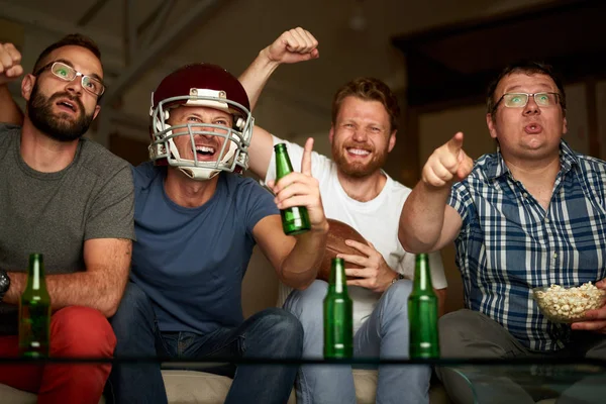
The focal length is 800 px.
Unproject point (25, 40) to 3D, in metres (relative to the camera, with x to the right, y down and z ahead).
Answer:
(-1.88, -1.09, 5.43)

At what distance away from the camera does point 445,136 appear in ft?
24.3

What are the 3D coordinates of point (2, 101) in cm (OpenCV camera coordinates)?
(-94, -31, 250)

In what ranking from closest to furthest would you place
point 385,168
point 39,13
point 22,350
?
point 22,350 → point 39,13 → point 385,168

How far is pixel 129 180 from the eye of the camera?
7.40 ft

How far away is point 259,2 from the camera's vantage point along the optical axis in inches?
245

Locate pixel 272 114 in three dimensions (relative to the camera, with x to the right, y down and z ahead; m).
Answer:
(-0.28, -0.79, 7.21)

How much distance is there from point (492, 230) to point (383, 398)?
0.69 metres

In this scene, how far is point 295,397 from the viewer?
2115 millimetres

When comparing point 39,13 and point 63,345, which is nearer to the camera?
point 63,345

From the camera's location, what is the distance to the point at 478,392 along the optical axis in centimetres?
171

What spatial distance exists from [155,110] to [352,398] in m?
0.97

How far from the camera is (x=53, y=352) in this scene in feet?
6.02

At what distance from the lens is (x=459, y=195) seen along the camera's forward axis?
8.10 ft

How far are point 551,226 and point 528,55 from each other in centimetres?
499

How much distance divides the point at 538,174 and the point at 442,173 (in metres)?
0.76

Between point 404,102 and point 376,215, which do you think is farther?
point 404,102

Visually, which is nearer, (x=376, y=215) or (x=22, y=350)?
(x=22, y=350)

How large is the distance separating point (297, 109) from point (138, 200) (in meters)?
5.20

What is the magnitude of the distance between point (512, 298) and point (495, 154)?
493 mm

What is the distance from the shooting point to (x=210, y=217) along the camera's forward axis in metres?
2.30

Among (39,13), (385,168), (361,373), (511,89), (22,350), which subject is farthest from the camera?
(385,168)

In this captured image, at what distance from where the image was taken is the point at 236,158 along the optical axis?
7.34 ft
